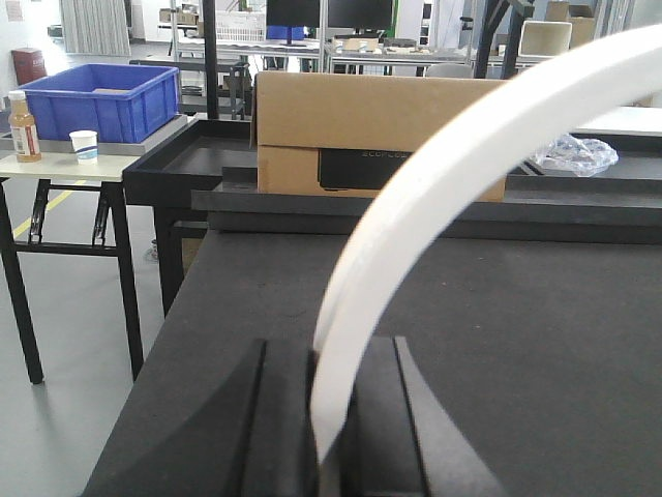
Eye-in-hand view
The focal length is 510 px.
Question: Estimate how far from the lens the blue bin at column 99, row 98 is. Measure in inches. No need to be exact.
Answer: approx. 56 in

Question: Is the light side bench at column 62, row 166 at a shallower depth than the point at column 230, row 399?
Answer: no

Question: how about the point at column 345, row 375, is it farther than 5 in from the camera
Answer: no

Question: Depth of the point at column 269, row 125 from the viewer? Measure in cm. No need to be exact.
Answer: approx. 90 cm

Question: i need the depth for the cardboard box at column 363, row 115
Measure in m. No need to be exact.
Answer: approx. 0.89 m

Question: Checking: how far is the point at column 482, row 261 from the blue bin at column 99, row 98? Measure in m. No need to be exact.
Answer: approx. 1.12 m

